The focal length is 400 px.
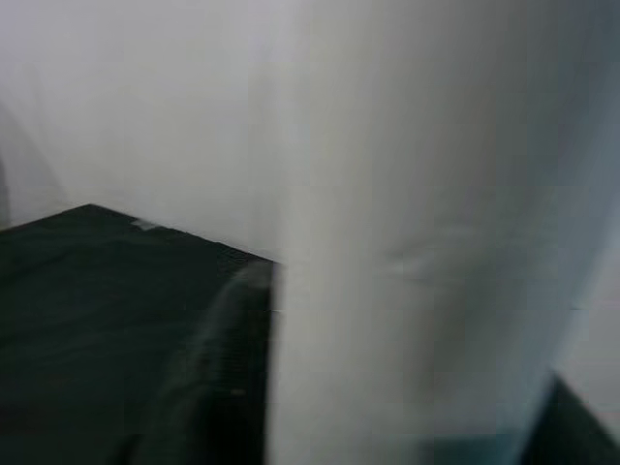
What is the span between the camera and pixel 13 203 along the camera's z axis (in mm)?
833

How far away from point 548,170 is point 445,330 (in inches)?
1.92

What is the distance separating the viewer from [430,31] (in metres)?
0.089

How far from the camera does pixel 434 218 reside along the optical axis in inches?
3.25

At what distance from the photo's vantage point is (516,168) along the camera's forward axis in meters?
0.081

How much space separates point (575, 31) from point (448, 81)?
0.024m

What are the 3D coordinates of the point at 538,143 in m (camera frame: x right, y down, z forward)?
(0.045, -0.017, 0.081)

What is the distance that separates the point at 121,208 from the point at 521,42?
83.4 cm

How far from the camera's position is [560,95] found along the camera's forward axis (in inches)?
3.11

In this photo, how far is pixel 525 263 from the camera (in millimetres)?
82

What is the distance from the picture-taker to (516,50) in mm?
76

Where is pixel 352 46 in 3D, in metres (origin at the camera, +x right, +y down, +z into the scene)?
(0.014, -0.072, 0.156)

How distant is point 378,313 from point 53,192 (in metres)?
0.931

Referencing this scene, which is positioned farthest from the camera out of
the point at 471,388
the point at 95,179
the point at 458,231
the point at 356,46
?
the point at 95,179

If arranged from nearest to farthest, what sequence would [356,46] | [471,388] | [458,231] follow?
[471,388], [458,231], [356,46]

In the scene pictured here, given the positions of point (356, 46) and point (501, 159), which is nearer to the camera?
point (501, 159)

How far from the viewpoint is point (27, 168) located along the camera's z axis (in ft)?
2.642

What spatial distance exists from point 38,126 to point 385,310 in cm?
93.5

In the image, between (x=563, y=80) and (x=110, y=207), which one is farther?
(x=110, y=207)

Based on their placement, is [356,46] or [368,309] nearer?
[368,309]

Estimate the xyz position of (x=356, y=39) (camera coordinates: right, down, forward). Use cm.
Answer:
(1.5, -7.1, 14.7)

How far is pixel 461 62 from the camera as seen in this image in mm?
81
